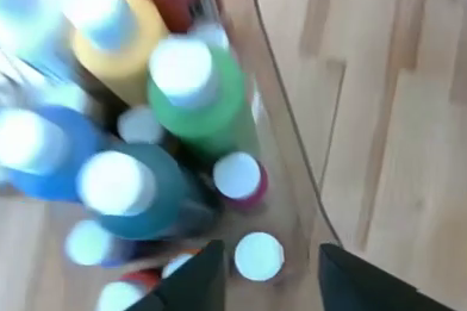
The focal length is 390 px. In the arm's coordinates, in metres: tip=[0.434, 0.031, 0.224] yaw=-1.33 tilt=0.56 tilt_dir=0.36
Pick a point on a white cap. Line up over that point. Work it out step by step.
White cap: pixel (260, 253)
Spot straight below the gripper: (272, 265)
Offset right in the image ≈ -0.006 m
Offset up in the image ≈ 0.008 m
Image right, in the arm's axes = (cos(yaw), sin(yaw)) = (cos(-1.33), sin(-1.33)) = (0.238, -0.971)
Image up, in the arm's axes = (-sin(yaw), cos(yaw)) = (0.971, 0.238)
Move = offset right × image right + offset up × image up = -0.006 × (0.238, -0.971) + 0.008 × (0.971, 0.238) = (0.006, 0.008) m
Goal = tip + move = (0.434, 0.031) + (0.006, 0.008) = (0.440, 0.039) m
Distance to move = √(0.006² + 0.008²) = 0.010 m
Lined up to begin with (within 0.02 m)? 0.010 < 0.02, so yes
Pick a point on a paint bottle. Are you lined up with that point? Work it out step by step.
Paint bottle: pixel (199, 104)
Spot straight below the gripper: (272, 265)
Offset right in the image ≈ -0.033 m
Offset up in the image ≈ 0.075 m
Image right, in the arm's axes = (cos(yaw), sin(yaw)) = (cos(-1.33), sin(-1.33)) = (0.238, -0.971)
Image up, in the arm's axes = (-sin(yaw), cos(yaw)) = (0.971, 0.238)
Move = offset right × image right + offset up × image up = -0.033 × (0.238, -0.971) + 0.075 × (0.971, 0.238) = (0.065, 0.050) m
Goal = tip + move = (0.434, 0.031) + (0.065, 0.050) = (0.499, 0.081) m
Distance to move = √(0.065² + 0.050²) = 0.082 m
Lined up (within 0.02 m)? 0.082 ≥ 0.02, so no
